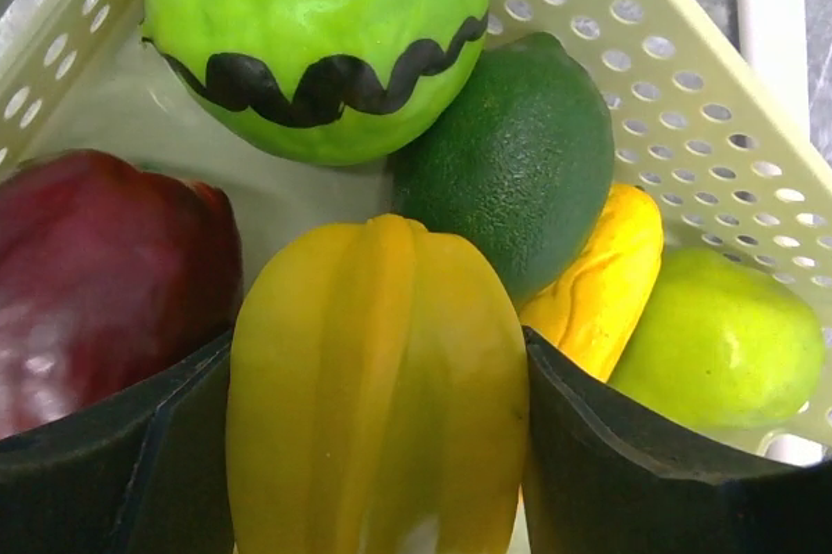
In a camera coordinate system whose z axis points into the scene, would the yellow ribbed oblong fruit seen at (379, 400) sit at a higher z than the bright green round fruit seen at (720, 345)? No
In a pixel editor, which arrow, right or left, would you hold to drag a marker placed on the bright green round fruit seen at (720, 345) over to the maroon fruit seen at (46, 297)? Left
On the horizontal interval spanning the centers of the yellow ribbed oblong fruit seen at (379, 400) and the maroon fruit seen at (46, 297), which end, right or left, is the maroon fruit seen at (46, 297) at? Left
If the image is covered over from the bottom upward, is the yellow ribbed oblong fruit seen at (379, 400) hidden before the maroon fruit seen at (46, 297)? Yes
Drawing a vertical divider line midway between the yellow ribbed oblong fruit seen at (379, 400) and the plain dark green oval fruit seen at (517, 158), which side of it is the yellow ribbed oblong fruit seen at (379, 400) on, left or right? Left
If the bright green round fruit seen at (720, 345) were in the middle of the frame, which direction, left or right, would the camera turn to put the plain dark green oval fruit seen at (517, 158) there instead? Left
